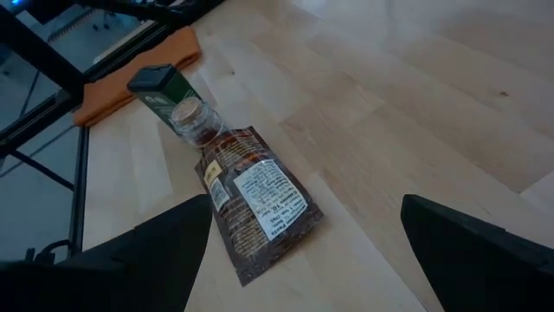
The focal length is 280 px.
> Viewing the camera frame through a mirror by mistake, on which side of the gripper would the jar seem to be, left or right?
[A] left
[B] right
B
> Fill the blank with left or right so the sentence is incorrect for the camera view: 'The gripper is not to the ___ of the jar.'
[A] left
[B] right
B
